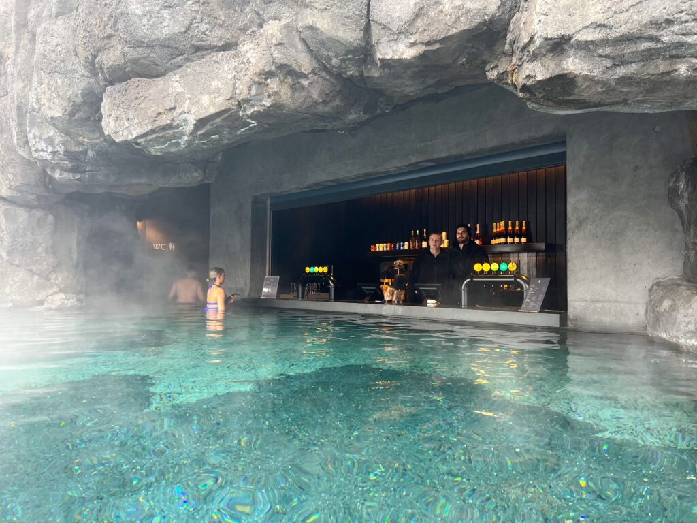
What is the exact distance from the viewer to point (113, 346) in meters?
4.35

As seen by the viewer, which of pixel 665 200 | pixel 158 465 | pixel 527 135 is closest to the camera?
pixel 158 465

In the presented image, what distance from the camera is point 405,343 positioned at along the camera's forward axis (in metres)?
4.51

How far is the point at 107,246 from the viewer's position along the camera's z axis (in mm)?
10711

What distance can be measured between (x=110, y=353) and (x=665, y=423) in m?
3.66

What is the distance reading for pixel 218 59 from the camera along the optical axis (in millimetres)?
5152

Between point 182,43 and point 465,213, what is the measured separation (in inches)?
206

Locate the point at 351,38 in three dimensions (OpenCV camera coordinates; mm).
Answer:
(25, -1819, 4184)

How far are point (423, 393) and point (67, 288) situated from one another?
927 cm

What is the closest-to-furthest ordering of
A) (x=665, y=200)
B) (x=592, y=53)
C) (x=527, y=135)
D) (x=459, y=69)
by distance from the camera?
(x=592, y=53), (x=459, y=69), (x=665, y=200), (x=527, y=135)

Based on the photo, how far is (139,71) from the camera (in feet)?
18.0

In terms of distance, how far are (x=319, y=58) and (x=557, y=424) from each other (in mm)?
3675

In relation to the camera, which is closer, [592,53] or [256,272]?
[592,53]

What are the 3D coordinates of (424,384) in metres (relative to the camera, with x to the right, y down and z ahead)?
(0.42, 0.69, 2.86)

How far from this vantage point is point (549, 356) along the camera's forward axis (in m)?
3.78

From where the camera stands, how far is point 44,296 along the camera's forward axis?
9.48m

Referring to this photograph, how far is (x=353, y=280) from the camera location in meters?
10.9

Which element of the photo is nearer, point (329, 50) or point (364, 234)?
point (329, 50)

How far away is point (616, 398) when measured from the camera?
2545 millimetres

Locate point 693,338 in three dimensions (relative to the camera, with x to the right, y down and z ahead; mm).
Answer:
(2781, 618, 4137)

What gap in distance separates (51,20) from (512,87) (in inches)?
226

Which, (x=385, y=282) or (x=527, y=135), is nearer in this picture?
(x=527, y=135)

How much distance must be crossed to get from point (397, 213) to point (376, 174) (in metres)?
2.06
